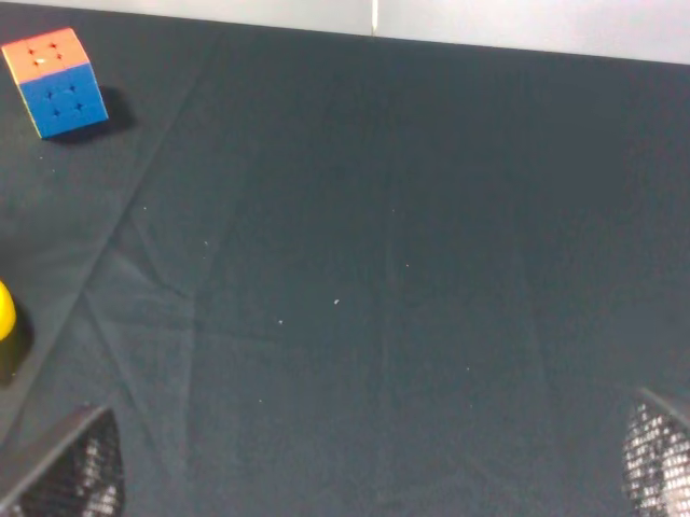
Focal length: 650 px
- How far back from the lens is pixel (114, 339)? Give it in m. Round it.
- Roughly 0.42m from the viewpoint.
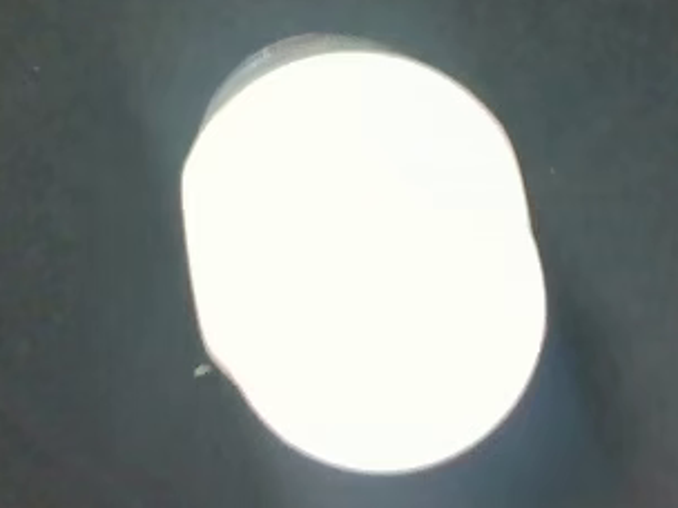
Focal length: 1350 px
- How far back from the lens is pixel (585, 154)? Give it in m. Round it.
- Roughly 0.32m from the viewpoint.
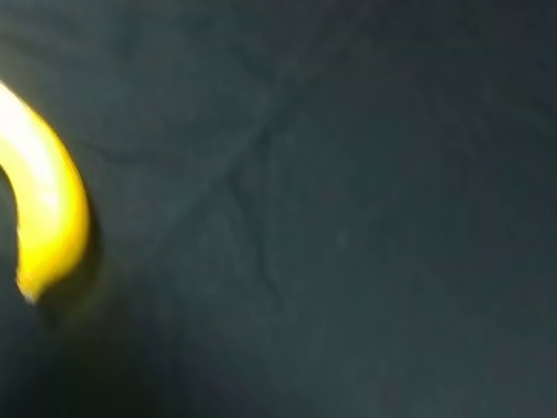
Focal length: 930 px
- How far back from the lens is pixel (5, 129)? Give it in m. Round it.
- Roughly 0.46m from the viewpoint.
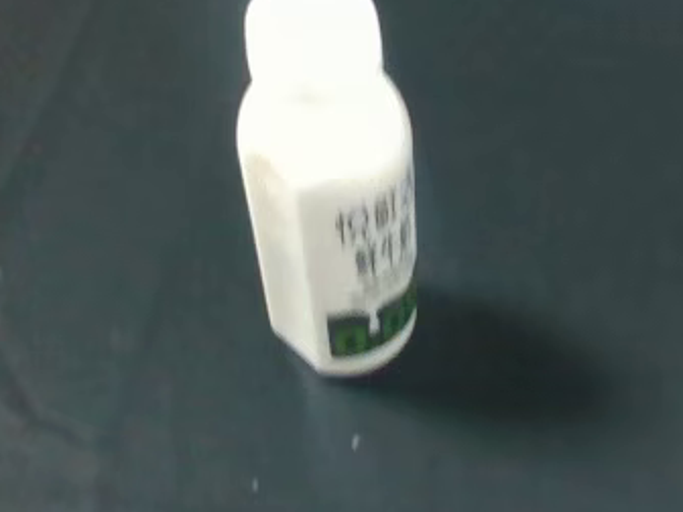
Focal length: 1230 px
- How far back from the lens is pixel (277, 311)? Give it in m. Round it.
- Roughly 0.47m from the viewpoint.
